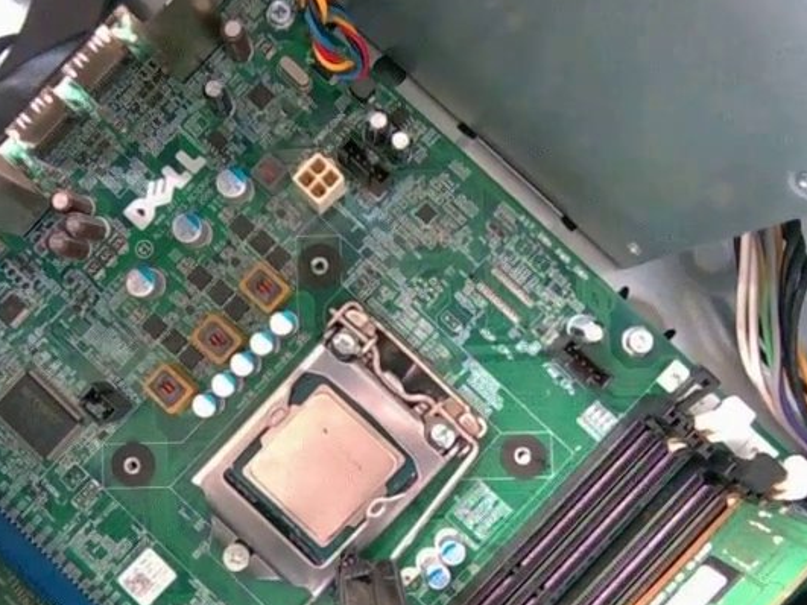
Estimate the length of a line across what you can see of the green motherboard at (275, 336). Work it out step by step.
Real size ≈ 15.8 cm
Opposite edges: (61, 567), (454, 145)
Apparent size = √((454 − 61)² + (567 − 145)²) = 577 px
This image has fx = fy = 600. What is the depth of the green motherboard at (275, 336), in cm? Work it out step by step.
Depth = focal length × real size / apparent size = 600 × 15.8 / 577 = 16.4 cm
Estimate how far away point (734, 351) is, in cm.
16.6
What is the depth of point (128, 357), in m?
0.17
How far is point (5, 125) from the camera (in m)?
0.12
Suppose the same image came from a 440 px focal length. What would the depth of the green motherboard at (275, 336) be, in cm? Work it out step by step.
Depth = focal length × real size / apparent size = 440 × 15.8 / 577 = 12.0 cm
